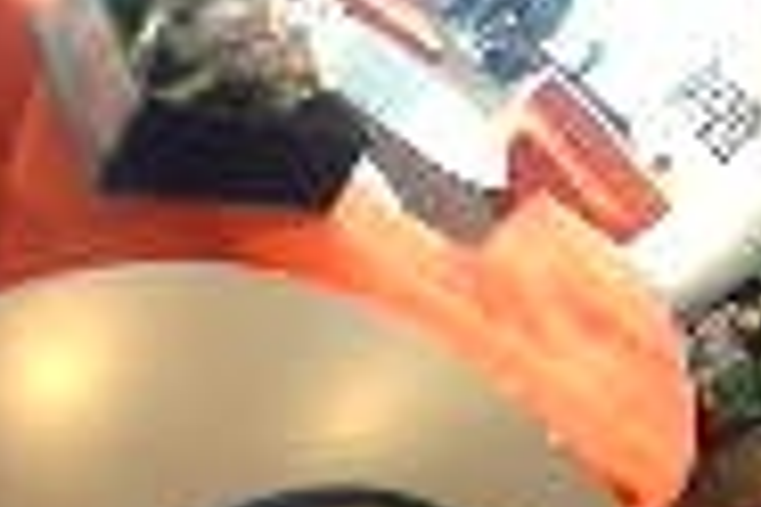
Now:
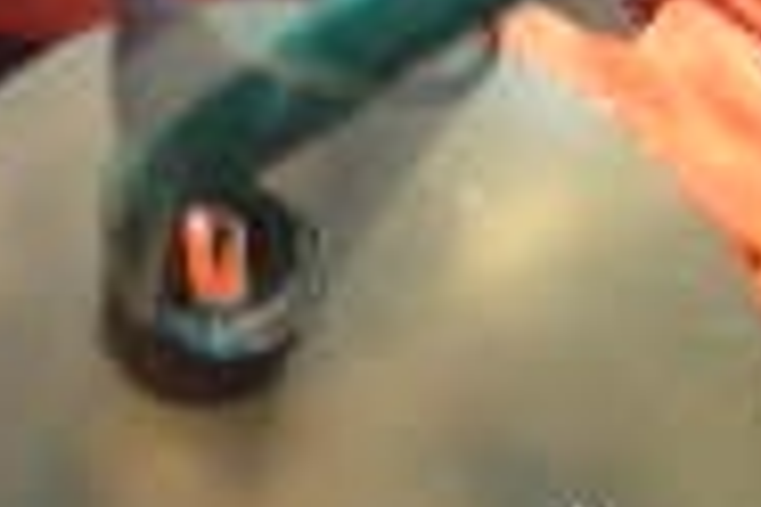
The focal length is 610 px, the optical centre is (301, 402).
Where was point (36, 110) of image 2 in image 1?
out of view
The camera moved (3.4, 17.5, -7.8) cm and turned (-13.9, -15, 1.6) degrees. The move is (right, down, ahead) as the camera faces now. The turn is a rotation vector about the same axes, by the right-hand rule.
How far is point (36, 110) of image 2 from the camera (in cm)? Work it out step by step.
In image 1: out of view, so can't triangulate
Depth by eye ~ 39.2 cm
